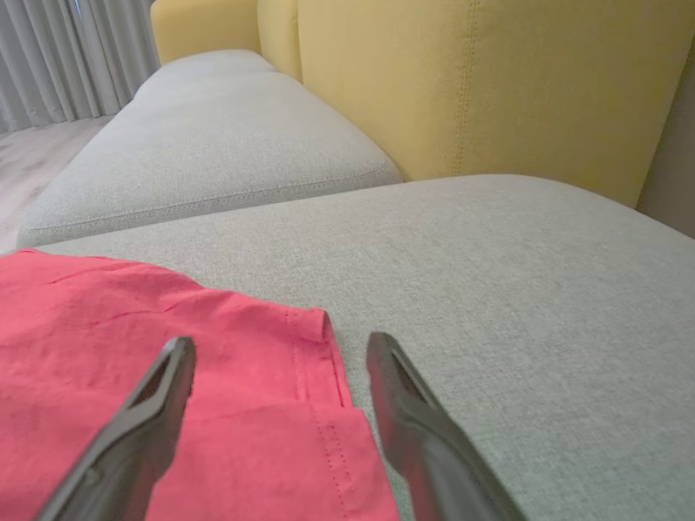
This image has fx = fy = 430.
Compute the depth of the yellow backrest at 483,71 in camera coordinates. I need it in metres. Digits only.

0.54

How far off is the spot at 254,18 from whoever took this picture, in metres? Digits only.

2.42

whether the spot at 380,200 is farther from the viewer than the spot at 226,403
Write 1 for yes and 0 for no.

1

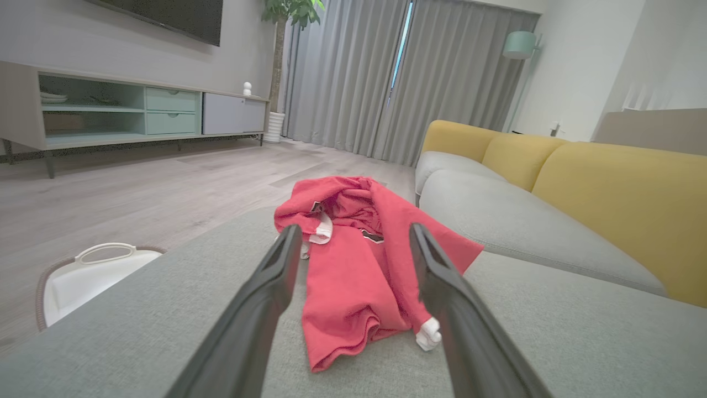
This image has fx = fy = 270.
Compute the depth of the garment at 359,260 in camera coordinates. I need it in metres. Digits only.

0.26

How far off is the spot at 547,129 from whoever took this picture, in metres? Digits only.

2.18

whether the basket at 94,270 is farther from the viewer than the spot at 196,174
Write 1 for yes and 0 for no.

0

